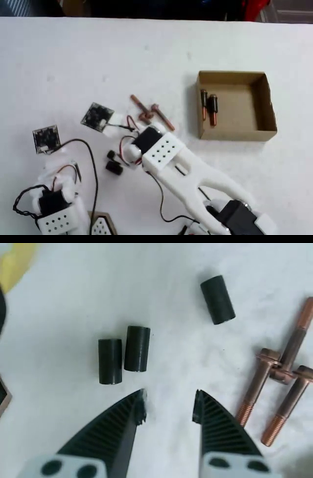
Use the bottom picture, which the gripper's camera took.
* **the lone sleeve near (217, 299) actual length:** 34 millimetres.
